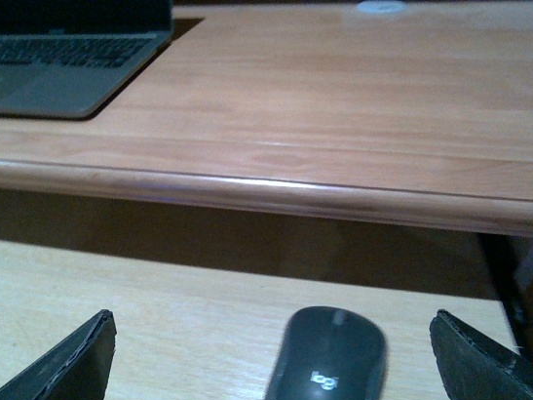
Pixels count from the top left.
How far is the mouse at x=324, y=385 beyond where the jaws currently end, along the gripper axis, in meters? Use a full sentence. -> The axial distance from the jaws to the mouse at x=324, y=385 is 0.057 meters.
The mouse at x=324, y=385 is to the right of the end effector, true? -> yes
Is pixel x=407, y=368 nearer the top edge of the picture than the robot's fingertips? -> No.
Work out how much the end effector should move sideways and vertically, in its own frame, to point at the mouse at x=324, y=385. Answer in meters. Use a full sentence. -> Aligning the claw with the mouse at x=324, y=385 in the gripper's own frame takes 0.036 meters right and 0.093 meters down.
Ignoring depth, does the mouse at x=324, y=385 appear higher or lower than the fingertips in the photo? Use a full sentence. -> In the photo, the mouse at x=324, y=385 appears lower than the fingertips.
